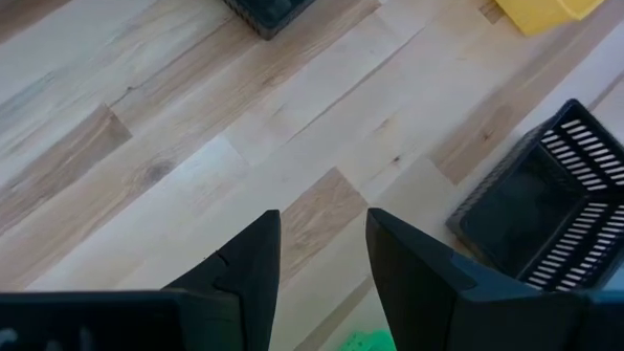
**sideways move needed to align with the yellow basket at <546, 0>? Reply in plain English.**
That's 21.7 cm right.

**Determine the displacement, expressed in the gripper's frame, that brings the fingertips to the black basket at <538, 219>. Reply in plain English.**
You'd move 22.4 cm right, 10.2 cm down and 18.7 cm forward.

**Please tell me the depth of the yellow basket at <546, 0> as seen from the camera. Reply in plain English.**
30.1 cm.

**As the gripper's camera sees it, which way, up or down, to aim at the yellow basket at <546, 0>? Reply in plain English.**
Up, toward the yellow basket at <546, 0>.

